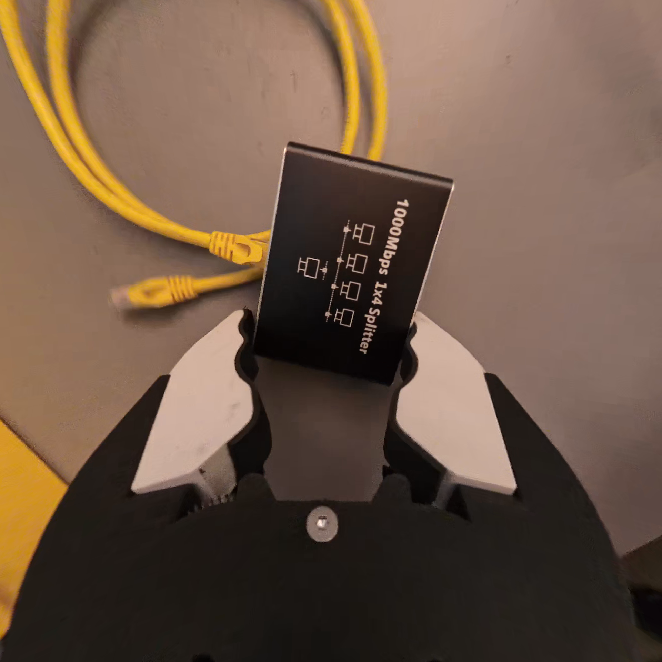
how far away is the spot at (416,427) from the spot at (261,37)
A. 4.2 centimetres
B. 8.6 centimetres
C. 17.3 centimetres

C

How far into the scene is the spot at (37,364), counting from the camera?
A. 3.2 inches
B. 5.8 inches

B

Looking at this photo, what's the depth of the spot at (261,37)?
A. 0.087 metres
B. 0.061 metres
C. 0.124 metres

C

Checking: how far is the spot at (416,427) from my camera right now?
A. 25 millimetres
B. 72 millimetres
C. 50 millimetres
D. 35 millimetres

B

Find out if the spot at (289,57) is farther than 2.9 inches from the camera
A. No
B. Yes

B

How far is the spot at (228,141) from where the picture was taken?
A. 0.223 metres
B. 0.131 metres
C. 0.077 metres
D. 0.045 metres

B

